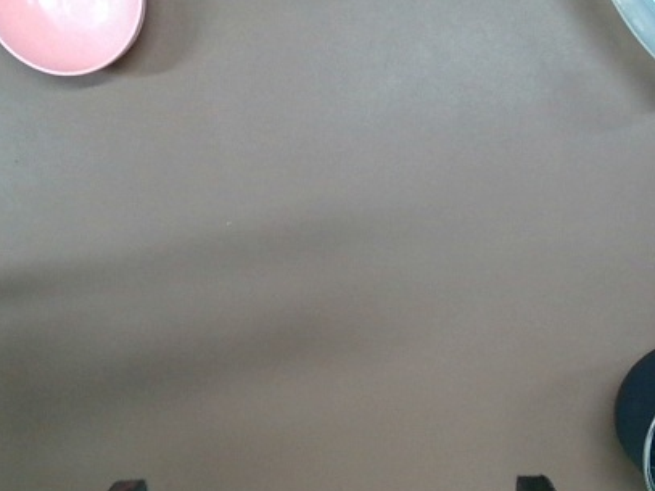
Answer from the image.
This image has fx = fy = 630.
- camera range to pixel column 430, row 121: 57.7 centimeters.
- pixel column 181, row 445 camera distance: 65.6 centimeters.
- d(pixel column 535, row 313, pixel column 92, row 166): 45.0 centimeters.
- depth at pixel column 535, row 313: 60.4 centimeters.
